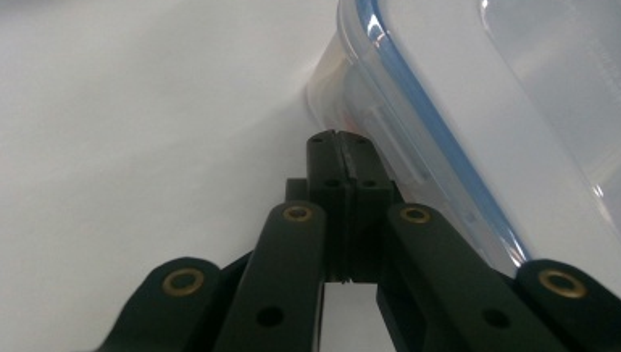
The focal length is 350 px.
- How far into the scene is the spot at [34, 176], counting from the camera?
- About 11 centimetres.
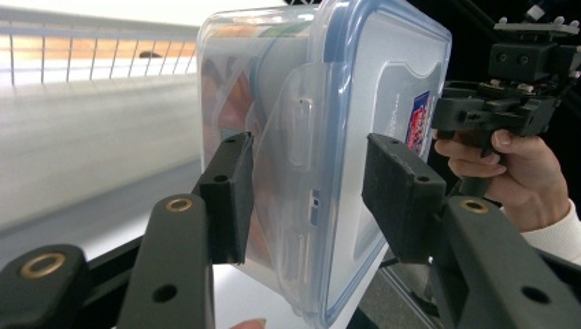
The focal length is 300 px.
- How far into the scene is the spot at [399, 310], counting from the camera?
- About 149 centimetres.
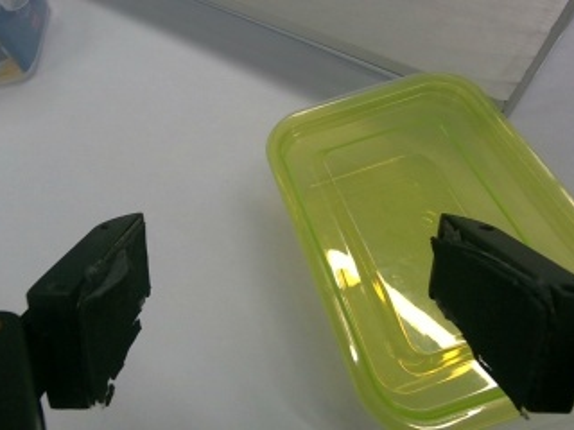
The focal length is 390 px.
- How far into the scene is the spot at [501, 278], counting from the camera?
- About 8 centimetres.
